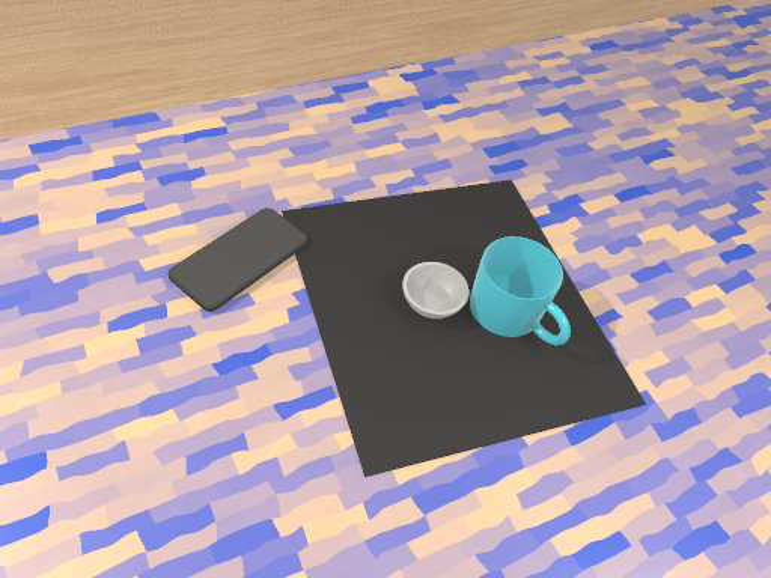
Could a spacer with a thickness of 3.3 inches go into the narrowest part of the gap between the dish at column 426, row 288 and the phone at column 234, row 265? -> Yes.
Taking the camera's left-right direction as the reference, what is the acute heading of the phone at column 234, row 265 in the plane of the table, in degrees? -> About 49 degrees.
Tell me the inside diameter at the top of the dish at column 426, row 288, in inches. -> About 2.4 inches.
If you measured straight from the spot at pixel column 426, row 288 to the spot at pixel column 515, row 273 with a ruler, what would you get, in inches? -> About 4.0 inches.
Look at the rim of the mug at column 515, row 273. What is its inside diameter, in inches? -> About 3.2 inches.
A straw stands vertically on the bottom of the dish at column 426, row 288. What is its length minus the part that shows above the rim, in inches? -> About 0.8 inches.
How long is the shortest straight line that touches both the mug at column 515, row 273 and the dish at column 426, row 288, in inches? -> About 0.2 inches.
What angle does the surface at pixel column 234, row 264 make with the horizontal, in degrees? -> About 0 degrees.
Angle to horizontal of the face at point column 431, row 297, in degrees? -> About 0 degrees.
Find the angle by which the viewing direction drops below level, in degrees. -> About 51 degrees.
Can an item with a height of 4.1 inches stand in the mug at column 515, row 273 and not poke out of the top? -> No.
